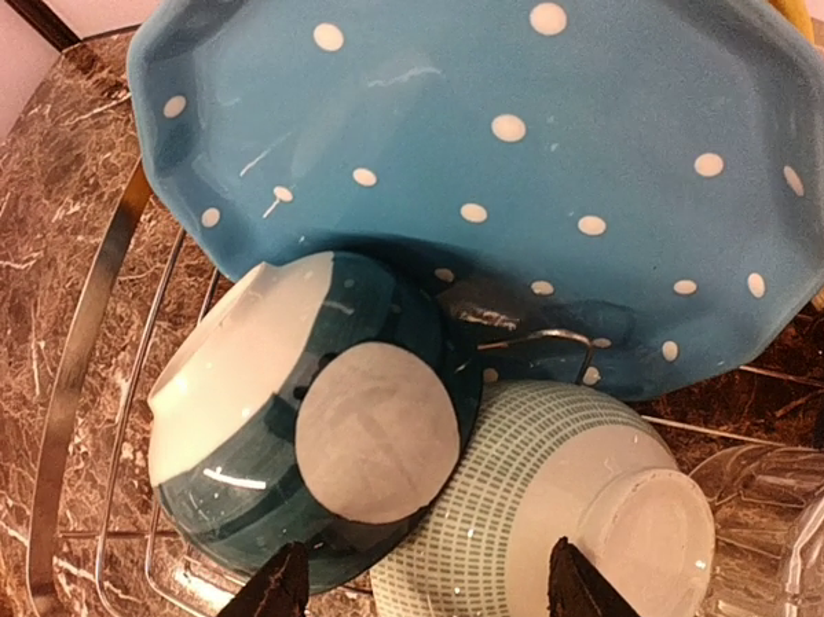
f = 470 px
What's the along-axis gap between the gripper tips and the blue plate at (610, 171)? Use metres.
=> 0.045 m from the fingertips.
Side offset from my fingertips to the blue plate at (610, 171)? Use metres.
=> 0.042 m right to line up with the blue plate at (610, 171).
